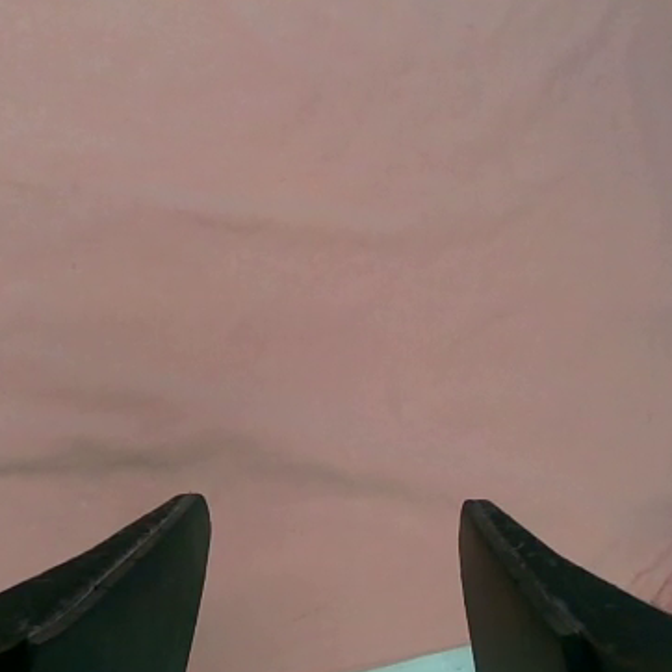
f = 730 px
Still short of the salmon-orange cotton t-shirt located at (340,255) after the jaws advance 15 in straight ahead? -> no
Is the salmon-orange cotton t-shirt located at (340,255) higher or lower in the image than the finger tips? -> higher
